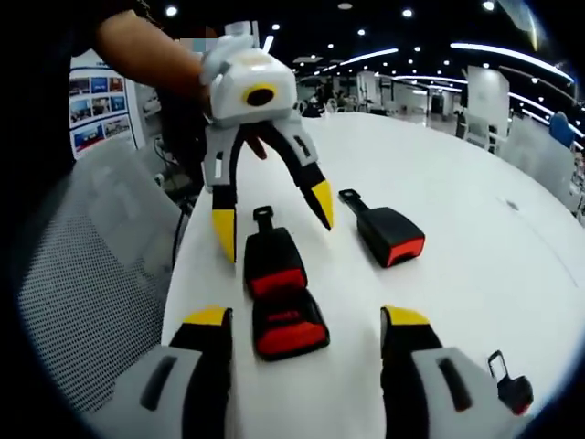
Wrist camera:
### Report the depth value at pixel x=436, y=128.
approximately 150.2 in

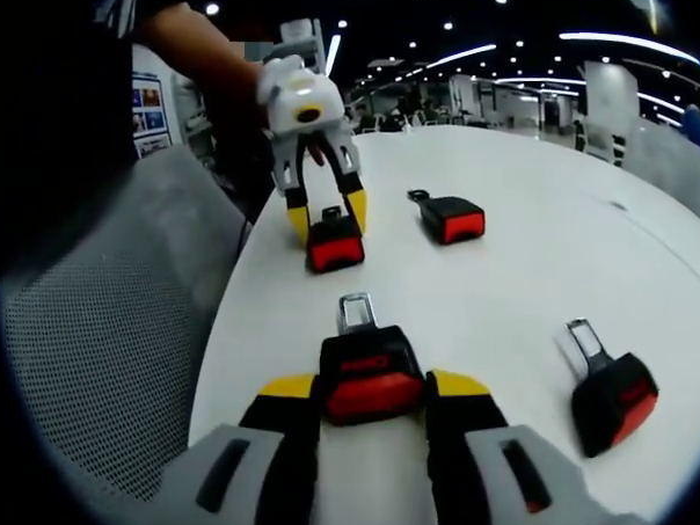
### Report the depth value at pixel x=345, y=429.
approximately 4.2 in

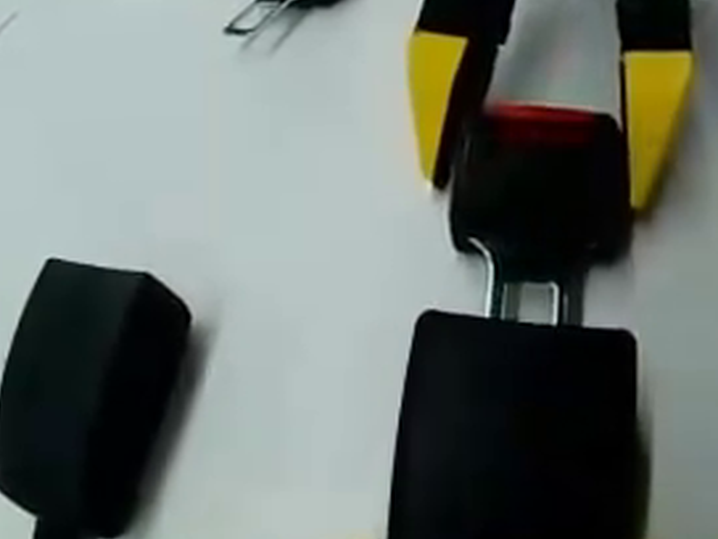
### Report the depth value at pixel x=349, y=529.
approximately 5.1 in

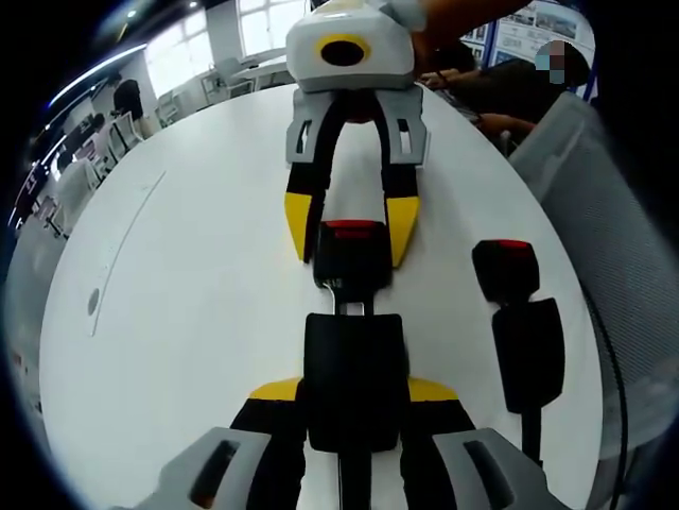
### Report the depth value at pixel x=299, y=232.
approximately 6.0 in

